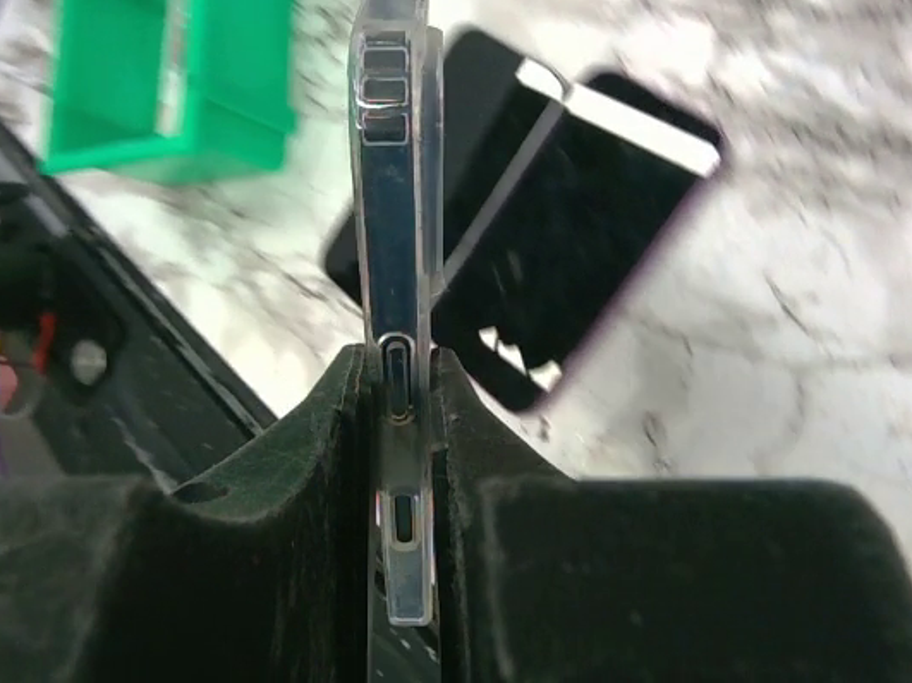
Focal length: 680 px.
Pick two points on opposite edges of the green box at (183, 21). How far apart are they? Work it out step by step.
Actual size ≈ 13.0 cm
Edge pixels: (61, 16), (291, 27)
Size in the image = sqrt((291 - 61)^2 + (27 - 16)^2) = 230 px
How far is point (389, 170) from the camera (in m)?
0.10
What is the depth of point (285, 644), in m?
0.06
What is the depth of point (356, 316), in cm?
35.1
